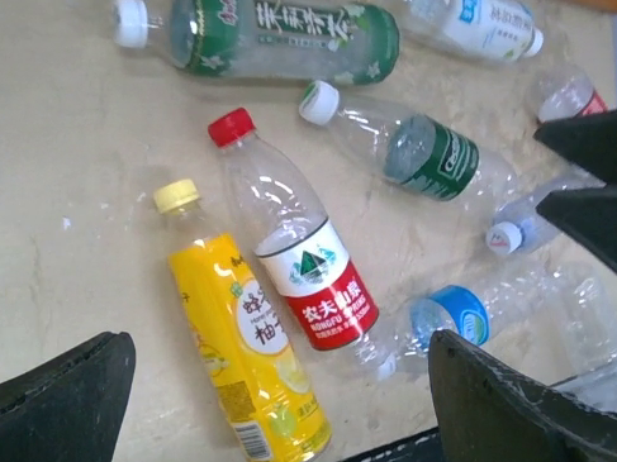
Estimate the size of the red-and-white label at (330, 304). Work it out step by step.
Physical span: about 8.9 cm
Endpoints: (297, 243), (351, 342)
Span in the image = sqrt((351 - 297)^2 + (342 - 243)^2) = 113 px
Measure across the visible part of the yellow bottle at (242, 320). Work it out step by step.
Physical span: about 5.7 cm
Endpoints: (197, 343), (271, 307)
Span in the image = sqrt((271 - 197)^2 + (343 - 307)^2) = 82 px
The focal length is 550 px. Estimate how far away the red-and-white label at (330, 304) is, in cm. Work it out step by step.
Distance from the camera = focal length * physical span / span in the image = 550 * 8.9 / 113 = 43.3 cm
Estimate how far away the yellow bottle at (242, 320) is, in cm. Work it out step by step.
Distance from the camera = focal length * physical span / span in the image = 550 * 5.7 / 82 = 38.2 cm
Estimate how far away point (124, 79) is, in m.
0.387
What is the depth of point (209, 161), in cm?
42.1
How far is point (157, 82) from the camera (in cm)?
40.0
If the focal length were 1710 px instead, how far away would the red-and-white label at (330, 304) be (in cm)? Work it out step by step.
Distance from the camera = focal length * physical span / span in the image = 1710 * 8.9 / 113 = 134.7 cm
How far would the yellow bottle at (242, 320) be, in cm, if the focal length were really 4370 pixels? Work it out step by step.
Distance from the camera = focal length * physical span / span in the image = 4370 * 5.7 / 82 = 303.8 cm
